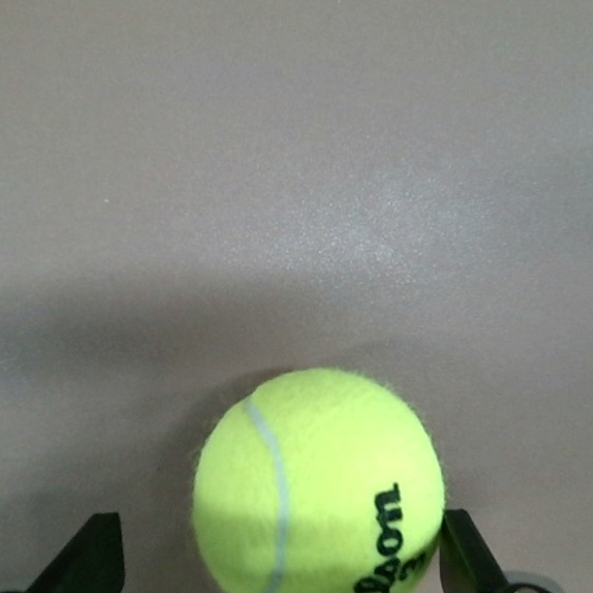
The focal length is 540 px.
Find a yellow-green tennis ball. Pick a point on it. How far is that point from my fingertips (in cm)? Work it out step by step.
Where the fingertips would meet: pixel (280, 522), depth ≈ 16.4 cm
Yellow-green tennis ball: pixel (318, 494), depth ≈ 12.1 cm
Forward = object depth - fingertip depth = 12.1 - 16.4 = -4.3 cm
Right of the fingertips ≈ 1.1 cm
Down from the fingertips ≈ -2.2 cm
Straight-line distance = sqrt(forward^2 + right^2 + down^2) = sqrt((-4.3)^2 + 1.1^2 + (-2.2)^2) = 5.0 cm
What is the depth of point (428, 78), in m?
0.177
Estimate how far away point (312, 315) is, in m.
0.178
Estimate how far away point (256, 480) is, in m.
0.125
